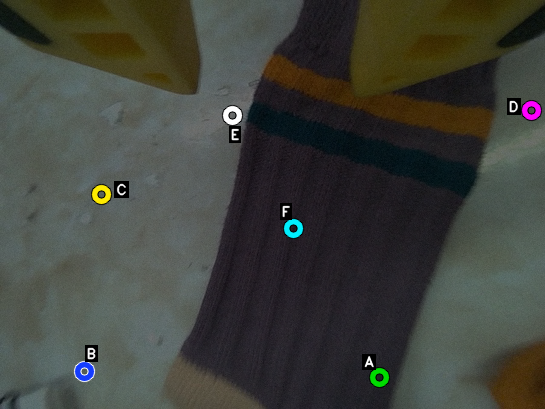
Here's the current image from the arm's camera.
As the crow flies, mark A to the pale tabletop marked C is 15.7 cm.
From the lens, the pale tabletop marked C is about 17.5 cm away.
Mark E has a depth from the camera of 15.1 cm.
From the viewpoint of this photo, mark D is 11.4 cm away.
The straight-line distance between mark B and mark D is 23.6 cm.
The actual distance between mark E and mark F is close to 5.8 cm.
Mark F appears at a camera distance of 13.7 cm.
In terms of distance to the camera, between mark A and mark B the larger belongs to mark B.
